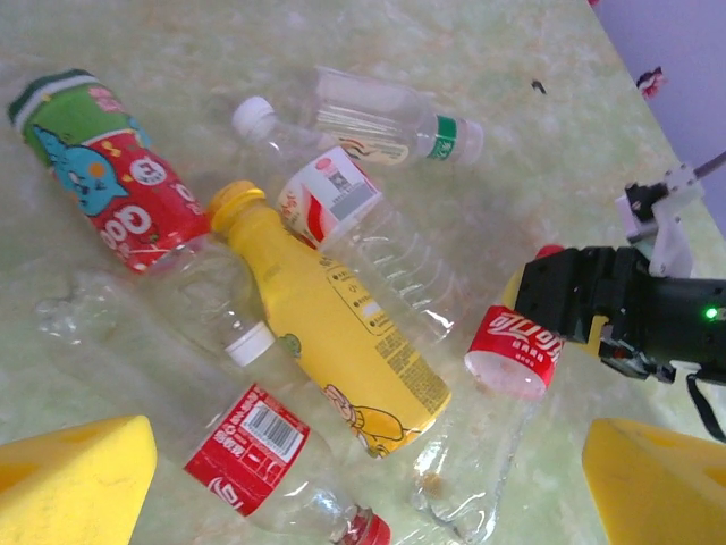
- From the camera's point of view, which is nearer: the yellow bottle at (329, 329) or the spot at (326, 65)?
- Going with the yellow bottle at (329, 329).
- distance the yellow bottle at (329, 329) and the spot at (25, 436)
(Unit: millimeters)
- Roughly 187 mm in a straight line.
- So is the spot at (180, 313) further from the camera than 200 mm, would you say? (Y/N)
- Y.
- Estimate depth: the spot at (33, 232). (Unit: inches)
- Close to 11.5 in.
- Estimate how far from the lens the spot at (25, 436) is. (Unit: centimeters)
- About 25.7 cm.
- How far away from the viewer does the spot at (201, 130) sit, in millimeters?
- About 359 mm.
